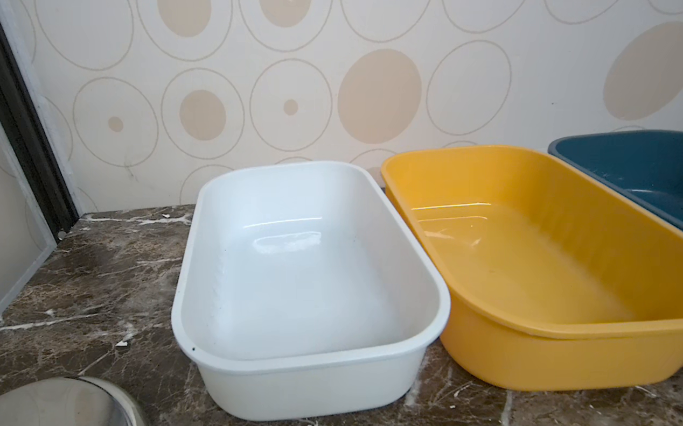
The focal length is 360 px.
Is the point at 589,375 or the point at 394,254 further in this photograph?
the point at 394,254

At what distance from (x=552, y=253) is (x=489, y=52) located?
9.76 inches

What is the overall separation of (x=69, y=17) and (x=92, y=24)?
2.4 cm

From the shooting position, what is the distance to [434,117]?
20.05 inches

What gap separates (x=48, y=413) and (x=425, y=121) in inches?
19.08

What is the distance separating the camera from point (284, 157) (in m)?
0.491

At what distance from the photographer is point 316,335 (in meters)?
0.274

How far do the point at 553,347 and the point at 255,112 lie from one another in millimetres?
382

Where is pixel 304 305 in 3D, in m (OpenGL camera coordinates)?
(-0.033, -0.074, -0.300)

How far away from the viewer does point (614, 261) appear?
1.030ft

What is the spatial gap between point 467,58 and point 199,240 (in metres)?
0.387

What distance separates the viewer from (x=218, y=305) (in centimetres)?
29.1

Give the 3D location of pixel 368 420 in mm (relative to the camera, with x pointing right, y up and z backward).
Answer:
(15, -120, -220)

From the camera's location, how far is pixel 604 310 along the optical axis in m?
0.304

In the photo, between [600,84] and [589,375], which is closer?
[589,375]

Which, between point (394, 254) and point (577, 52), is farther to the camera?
point (577, 52)

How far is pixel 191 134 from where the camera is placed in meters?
0.453

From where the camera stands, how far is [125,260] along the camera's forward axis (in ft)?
1.125

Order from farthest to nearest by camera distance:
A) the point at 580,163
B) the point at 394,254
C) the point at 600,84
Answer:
the point at 600,84 > the point at 580,163 > the point at 394,254

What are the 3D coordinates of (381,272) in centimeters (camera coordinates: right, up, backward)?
(3.1, -4.9, -31.5)

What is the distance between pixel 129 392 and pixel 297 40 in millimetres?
383

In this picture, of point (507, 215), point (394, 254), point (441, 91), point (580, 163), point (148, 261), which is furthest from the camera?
point (441, 91)

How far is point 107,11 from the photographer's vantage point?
1.234 feet
